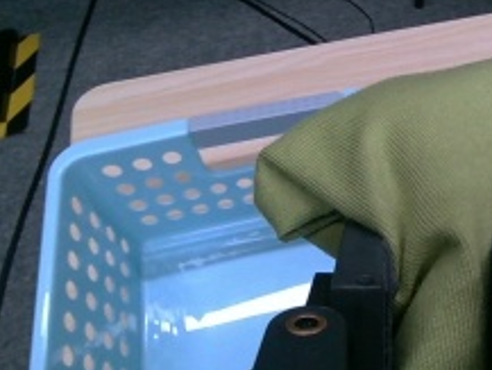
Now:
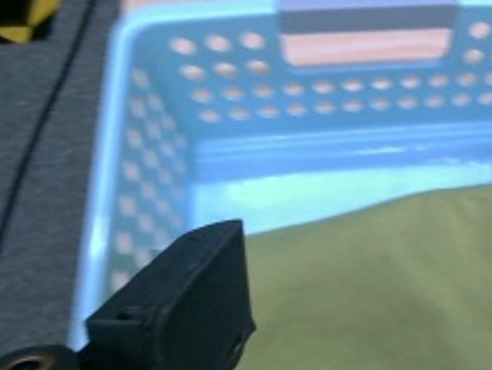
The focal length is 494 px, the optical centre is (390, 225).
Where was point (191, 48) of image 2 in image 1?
[120, 171]
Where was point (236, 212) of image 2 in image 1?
[180, 302]
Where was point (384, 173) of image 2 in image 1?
[311, 248]
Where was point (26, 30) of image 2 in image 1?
[3, 126]
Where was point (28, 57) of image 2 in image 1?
[7, 151]
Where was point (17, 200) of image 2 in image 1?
[6, 291]
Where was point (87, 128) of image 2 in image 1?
hidden
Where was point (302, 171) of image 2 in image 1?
[238, 256]
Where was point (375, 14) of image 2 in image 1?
[273, 123]
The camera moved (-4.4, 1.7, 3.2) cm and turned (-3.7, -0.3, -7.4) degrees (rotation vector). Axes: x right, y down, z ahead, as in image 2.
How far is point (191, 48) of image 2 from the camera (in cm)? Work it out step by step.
Same point in image 1: (120, 171)
Lens distortion: small
Corrected for the turn = (120, 171) rotated by (3.7, 0.3, 7.4) degrees = (132, 104)
Disparity in x = 132 - 191 = -59 px
Pixels from centre = 132 - 390 = -258 px
Depth = (focal length × move right - pixels from centre × move ahead) / disparity = (494 × (-4.4) - (-258) × 3.2) / (-59) = (-2173.6 - (-825.6)) / (-59) = -1348 / (-59) = 22.8 cm
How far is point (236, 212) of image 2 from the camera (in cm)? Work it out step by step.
Same point in image 1: (180, 302)
Lens distortion: small
Corrected for the turn = (180, 302) rotated by (3.7, 0.3, 7.4) degrees = (178, 242)
Disparity in x = 178 - 236 = -58 px
Pixels from centre = 178 - 390 = -212 px
Depth = (focal length × move right - pixels from centre × move ahead) / disparity = (494 × (-4.4) - (-212) × 3.2) / (-58) = (-2173.6 - (-678.4)) / (-58) = -1495.2 / (-58) = 25.8 cm
